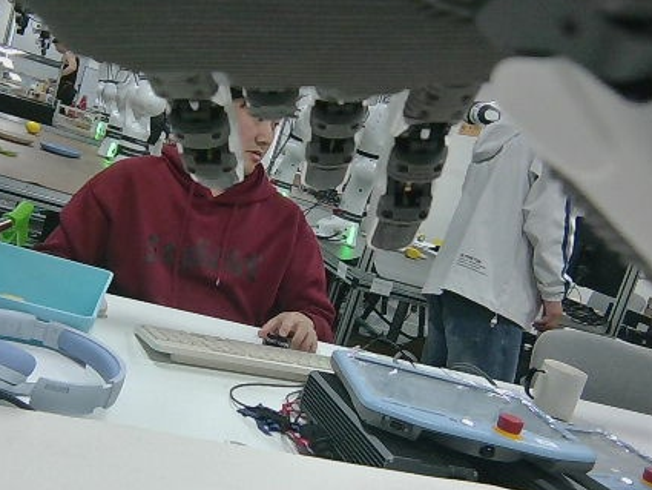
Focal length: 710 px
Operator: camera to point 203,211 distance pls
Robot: 1.116 m or so.
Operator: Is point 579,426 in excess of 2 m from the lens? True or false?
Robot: false
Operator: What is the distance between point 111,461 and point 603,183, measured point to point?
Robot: Estimated: 0.412 m.
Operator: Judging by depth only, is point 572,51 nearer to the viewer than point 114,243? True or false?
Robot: true
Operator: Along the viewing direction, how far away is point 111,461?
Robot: That's 0.448 m.
